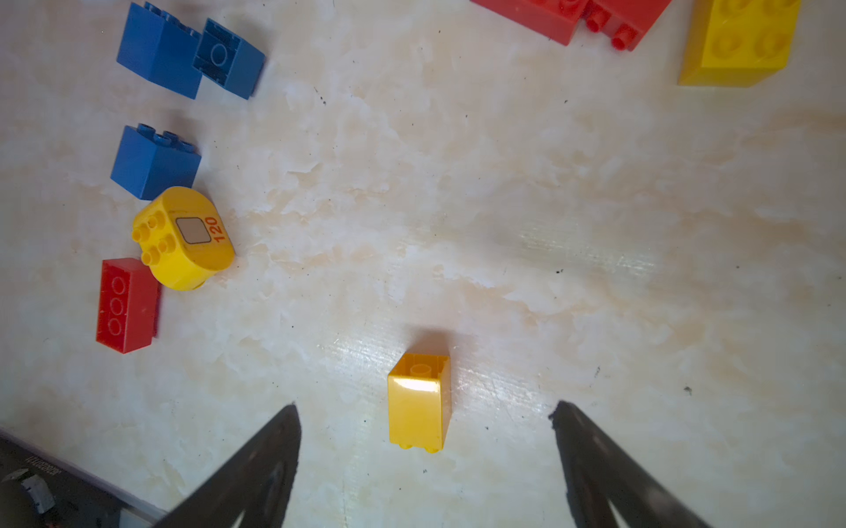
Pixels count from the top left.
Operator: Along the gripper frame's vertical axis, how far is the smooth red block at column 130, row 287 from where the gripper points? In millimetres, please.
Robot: 33 mm down
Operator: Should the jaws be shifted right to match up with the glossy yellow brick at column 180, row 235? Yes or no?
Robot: no
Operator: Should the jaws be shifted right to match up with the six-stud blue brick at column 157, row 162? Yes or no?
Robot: no
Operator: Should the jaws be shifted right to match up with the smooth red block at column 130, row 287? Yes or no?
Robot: no
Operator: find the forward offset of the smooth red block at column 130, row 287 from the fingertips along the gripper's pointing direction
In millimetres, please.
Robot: 129 mm
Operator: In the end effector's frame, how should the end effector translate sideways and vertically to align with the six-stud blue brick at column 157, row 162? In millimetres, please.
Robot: 187 mm to the left, 51 mm up
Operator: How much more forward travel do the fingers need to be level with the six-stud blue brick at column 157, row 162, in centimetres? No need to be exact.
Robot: 15 cm
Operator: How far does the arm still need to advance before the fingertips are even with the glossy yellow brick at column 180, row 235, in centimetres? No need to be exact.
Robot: 12 cm
